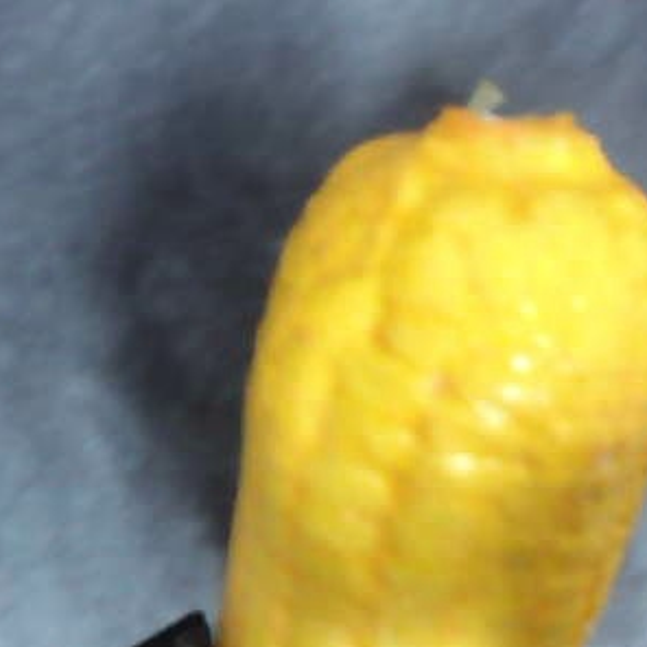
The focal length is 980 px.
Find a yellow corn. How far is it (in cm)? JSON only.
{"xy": [479, 322], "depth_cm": 8.9}
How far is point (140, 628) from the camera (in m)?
0.148
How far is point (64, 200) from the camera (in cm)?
13.0
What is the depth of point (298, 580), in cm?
10.0
